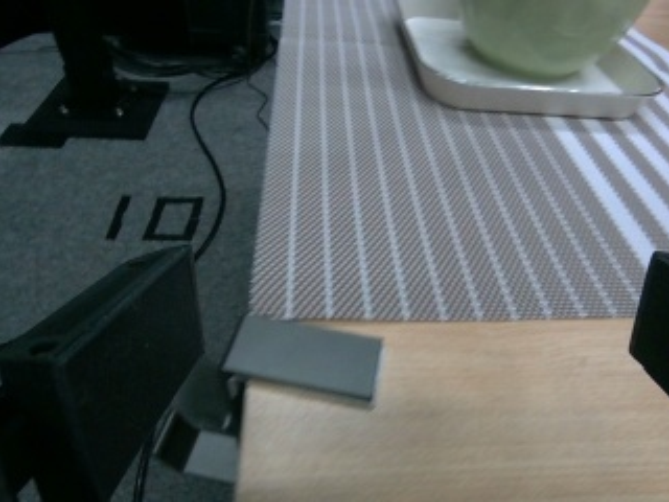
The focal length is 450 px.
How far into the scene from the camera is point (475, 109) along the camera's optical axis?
0.248 metres

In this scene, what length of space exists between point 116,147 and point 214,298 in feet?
1.901

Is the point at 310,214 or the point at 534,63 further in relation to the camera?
the point at 534,63

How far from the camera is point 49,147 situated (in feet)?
3.921

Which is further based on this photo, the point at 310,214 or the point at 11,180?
the point at 11,180

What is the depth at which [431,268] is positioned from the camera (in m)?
0.167

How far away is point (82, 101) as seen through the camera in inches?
49.94

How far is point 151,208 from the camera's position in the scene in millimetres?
1063

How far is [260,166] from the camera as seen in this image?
1194 mm

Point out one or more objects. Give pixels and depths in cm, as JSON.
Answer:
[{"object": "bowl", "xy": [548, 32], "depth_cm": 24.2}, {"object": "grey clamp plate", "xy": [302, 358], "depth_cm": 13.7}]

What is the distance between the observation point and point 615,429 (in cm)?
12.6

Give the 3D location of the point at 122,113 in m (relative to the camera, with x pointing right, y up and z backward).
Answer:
(-0.593, 0.385, -1.320)

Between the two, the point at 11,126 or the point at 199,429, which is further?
the point at 11,126

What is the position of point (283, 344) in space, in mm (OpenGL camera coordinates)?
(-15, -28, -140)

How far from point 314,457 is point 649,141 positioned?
0.830 feet

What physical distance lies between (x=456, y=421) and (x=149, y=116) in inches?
54.51

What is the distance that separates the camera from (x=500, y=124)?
24.4 cm

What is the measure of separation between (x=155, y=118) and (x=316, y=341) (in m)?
1.345
